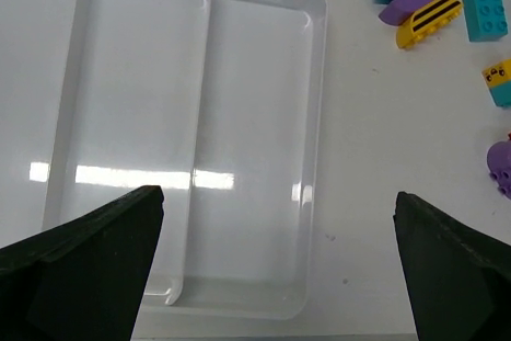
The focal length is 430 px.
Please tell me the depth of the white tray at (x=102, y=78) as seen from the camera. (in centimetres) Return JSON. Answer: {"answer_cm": 35.3}
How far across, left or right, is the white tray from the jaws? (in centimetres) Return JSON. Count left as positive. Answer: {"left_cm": 15.3}
